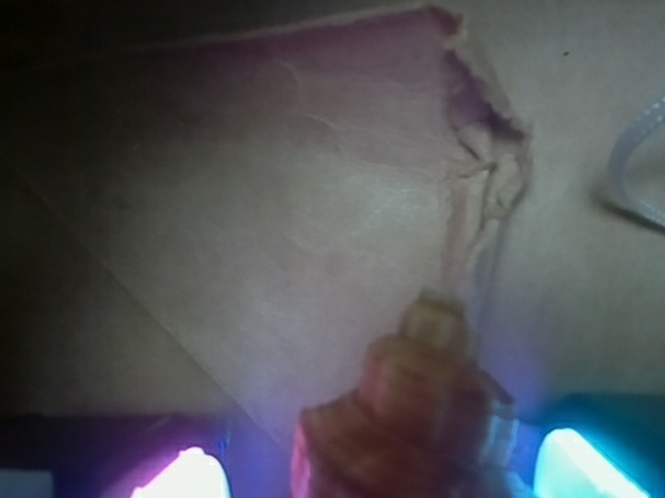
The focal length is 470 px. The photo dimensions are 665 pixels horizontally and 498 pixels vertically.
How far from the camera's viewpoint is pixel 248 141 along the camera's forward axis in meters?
0.117

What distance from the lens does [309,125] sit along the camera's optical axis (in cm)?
11.7

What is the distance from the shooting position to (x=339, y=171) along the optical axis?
11.5cm

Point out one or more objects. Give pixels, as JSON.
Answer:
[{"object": "shell", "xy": [416, 471]}]

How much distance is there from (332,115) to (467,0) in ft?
0.139

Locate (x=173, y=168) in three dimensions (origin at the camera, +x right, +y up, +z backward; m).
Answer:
(-0.039, 0.020, -0.119)

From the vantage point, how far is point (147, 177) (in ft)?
0.392

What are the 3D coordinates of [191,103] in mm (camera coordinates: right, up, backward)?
(-35, 36, -120)

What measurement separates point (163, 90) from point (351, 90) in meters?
0.048

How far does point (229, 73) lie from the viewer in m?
0.119

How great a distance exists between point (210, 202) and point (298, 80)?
1.45 inches

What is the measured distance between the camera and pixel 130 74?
12.3 cm

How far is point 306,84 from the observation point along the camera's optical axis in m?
0.117

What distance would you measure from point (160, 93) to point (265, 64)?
2.8 cm

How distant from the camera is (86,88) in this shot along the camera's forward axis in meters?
0.125
